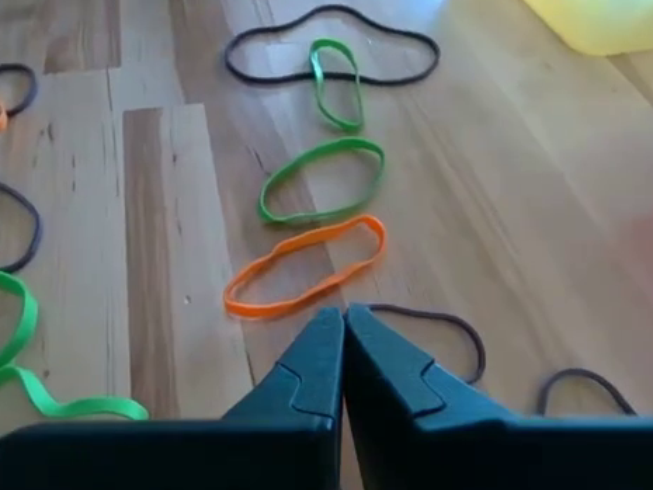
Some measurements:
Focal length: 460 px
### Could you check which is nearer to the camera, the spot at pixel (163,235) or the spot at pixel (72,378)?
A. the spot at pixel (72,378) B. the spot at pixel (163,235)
A

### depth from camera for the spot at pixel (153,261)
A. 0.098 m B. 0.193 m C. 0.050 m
B

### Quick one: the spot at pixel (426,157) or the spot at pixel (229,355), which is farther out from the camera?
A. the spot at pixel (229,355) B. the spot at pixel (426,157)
B

